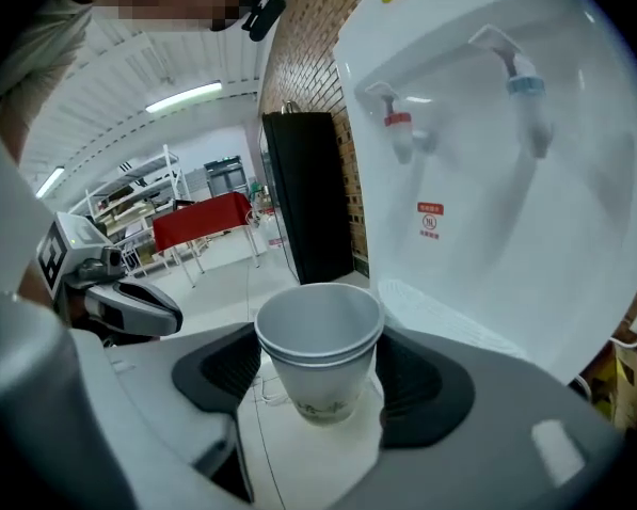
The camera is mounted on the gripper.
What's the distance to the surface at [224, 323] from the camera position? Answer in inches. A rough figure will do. 35 inches
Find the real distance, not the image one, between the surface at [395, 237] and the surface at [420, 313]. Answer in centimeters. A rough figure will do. 11 centimeters
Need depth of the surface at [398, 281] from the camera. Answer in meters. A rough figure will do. 0.24 meters
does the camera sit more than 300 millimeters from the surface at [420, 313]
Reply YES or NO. NO
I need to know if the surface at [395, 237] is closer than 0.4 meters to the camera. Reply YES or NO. YES
